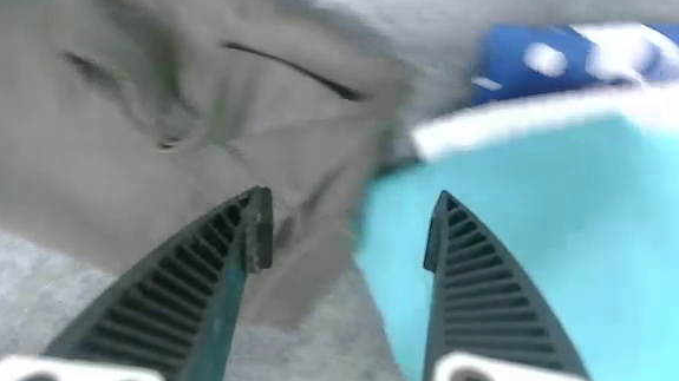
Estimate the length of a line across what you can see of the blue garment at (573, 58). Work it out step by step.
Physical size ≈ 2.6 cm
Endpoints: (573, 26), (574, 89)
Size in the image = sqrt((574 - 573)^2 + (89 - 26)^2) = 63 px
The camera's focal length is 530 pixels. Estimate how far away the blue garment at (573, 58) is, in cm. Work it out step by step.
Depth = focal length * physical size / size in the image = 530 * 2.6 / 63 = 21.9 cm
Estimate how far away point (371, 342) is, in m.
0.255
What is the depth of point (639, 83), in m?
0.205
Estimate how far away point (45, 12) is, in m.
0.205
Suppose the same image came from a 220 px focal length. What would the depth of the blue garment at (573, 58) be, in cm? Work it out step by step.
Depth = focal length * physical size / size in the image = 220 * 2.6 / 63 = 9.1 cm
